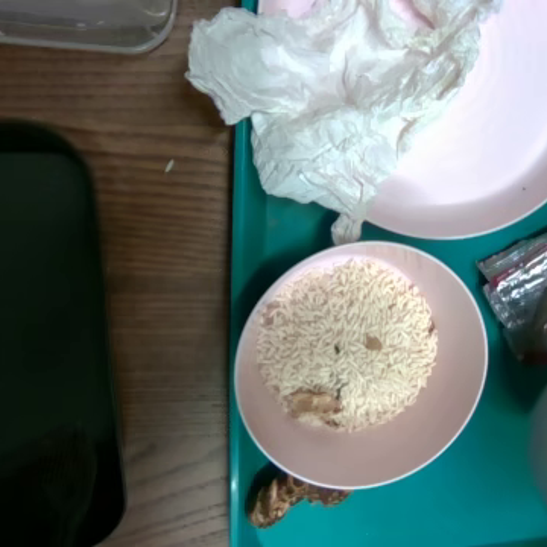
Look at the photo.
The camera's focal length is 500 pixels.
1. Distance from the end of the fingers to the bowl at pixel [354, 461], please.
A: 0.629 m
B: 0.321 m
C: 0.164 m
C: 0.164 m
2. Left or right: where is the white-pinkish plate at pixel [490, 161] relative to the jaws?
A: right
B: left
A: right
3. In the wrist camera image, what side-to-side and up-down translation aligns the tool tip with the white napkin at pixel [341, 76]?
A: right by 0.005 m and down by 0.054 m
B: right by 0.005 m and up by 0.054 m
B: right by 0.005 m and up by 0.054 m
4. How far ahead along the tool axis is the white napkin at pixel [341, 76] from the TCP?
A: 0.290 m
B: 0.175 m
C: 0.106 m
B: 0.175 m
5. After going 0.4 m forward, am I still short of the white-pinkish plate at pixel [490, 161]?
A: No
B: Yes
A: No
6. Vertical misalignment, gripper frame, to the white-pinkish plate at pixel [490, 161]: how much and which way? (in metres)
Up by 0.010 m.
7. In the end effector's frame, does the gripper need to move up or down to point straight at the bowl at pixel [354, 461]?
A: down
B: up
A: down
